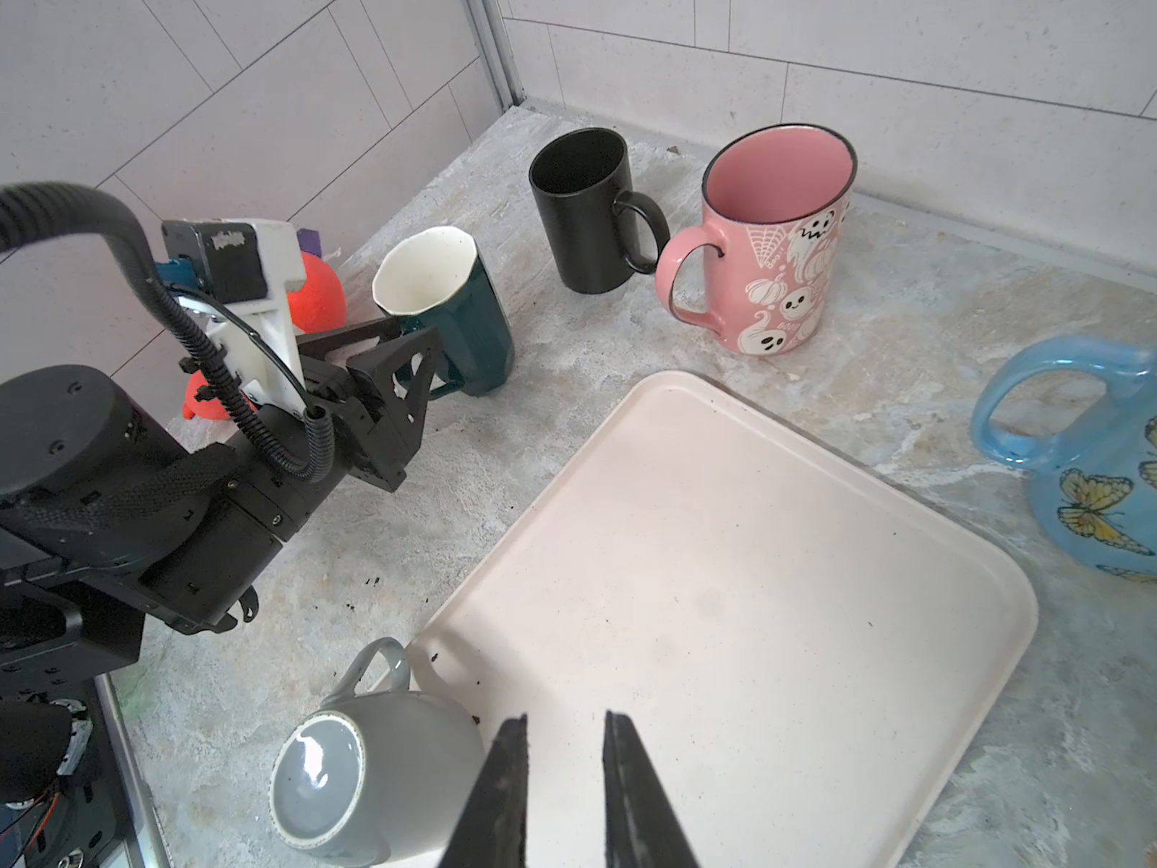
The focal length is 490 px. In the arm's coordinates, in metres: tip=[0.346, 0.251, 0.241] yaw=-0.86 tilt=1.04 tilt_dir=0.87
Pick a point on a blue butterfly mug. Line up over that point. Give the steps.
Blue butterfly mug: pixel (1131, 462)
Where the gripper would land: (667, 770)
Offset right in the image ≈ 0.226 m
Offset up in the image ≈ 0.112 m
Image right, in the arm's axes = (cos(yaw), sin(yaw)) = (cos(-0.86), sin(-0.86)) = (0.652, -0.758)
Image up, in the arm's axes = (-sin(yaw), cos(yaw)) = (0.758, 0.652)
Move = offset right × image right + offset up × image up = 0.226 × (0.652, -0.758) + 0.112 × (0.758, 0.652) = (0.232, -0.098) m
Goal = tip + move = (0.346, 0.251) + (0.232, -0.098) = (0.578, 0.153) m
Length of the move = √(0.232² + (-0.098)²) = 0.252 m
Lined up already (within 0.02 m)? 0.252 ≥ 0.02, so no
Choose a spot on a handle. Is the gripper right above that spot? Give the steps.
Handle: pixel (1111, 359)
Where the gripper would land: (667, 770)
Offset right in the image ≈ 0.221 m
Offset up in the image ≈ 0.148 m
Image right, in the arm's axes = (cos(yaw), sin(yaw)) = (cos(-0.86), sin(-0.86)) = (0.652, -0.758)
Image up, in the arm's axes = (-sin(yaw), cos(yaw)) = (0.758, 0.652)
Move = offset right × image right + offset up × image up = 0.221 × (0.652, -0.758) + 0.148 × (0.758, 0.652) = (0.256, -0.071) m
Goal = tip + move = (0.346, 0.251) + (0.256, -0.071) = (0.602, 0.180) m
Length of the move = √(0.256² + (-0.071)²) = 0.266 m
Lined up (within 0.02 m)? 0.266 ≥ 0.02, so no
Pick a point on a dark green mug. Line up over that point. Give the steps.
Dark green mug: pixel (432, 284)
Where the gripper would land: (667, 770)
Offset right in the image ≈ -0.144 m
Offset up in the image ≈ 0.302 m
Image right, in the arm's axes = (cos(yaw), sin(yaw)) = (cos(-0.86), sin(-0.86)) = (0.652, -0.758)
Image up, in the arm's axes = (-sin(yaw), cos(yaw)) = (0.758, 0.652)
Move = offset right × image right + offset up × image up = -0.144 × (0.652, -0.758) + 0.302 × (0.758, 0.652) = (0.135, 0.306) m
Goal = tip + move = (0.346, 0.251) + (0.135, 0.306) = (0.481, 0.557) m
Length of the move = √(0.135² + 0.306²) = 0.334 m
Lined up already (within 0.02 m)? 0.334 ≥ 0.02, so no
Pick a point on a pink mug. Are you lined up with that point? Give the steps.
Pink mug: pixel (779, 182)
Where the gripper would land: (667, 770)
Offset right in the image ≈ 0.115 m
Offset up in the image ≈ 0.319 m
Image right, in the arm's axes = (cos(yaw), sin(yaw)) = (cos(-0.86), sin(-0.86)) = (0.652, -0.758)
Image up, in the arm's axes = (-sin(yaw), cos(yaw)) = (0.758, 0.652)
Move = offset right × image right + offset up × image up = 0.115 × (0.652, -0.758) + 0.319 × (0.758, 0.652) = (0.317, 0.121) m
Goal = tip + move = (0.346, 0.251) + (0.317, 0.121) = (0.663, 0.372) m
Length of the move = √(0.317² + 0.121²) = 0.339 m
Lined up (within 0.02 m)? 0.339 ≥ 0.02, so no
